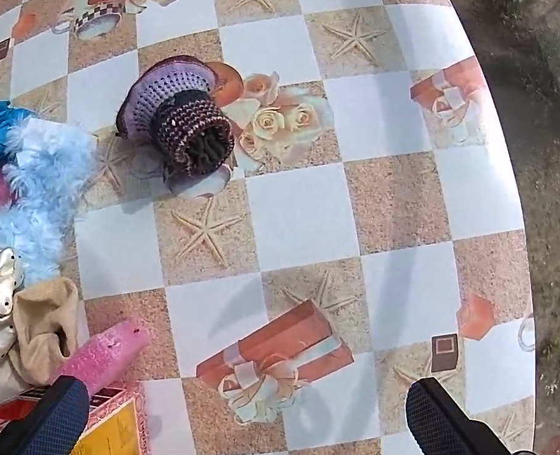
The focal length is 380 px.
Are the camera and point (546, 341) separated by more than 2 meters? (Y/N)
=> N
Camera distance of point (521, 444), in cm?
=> 22.0 centimeters
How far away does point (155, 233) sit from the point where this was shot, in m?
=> 0.252 meters
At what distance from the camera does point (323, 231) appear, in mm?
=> 248 millimeters
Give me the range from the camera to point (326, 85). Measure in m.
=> 0.258 meters
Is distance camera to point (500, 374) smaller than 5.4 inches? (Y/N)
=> N
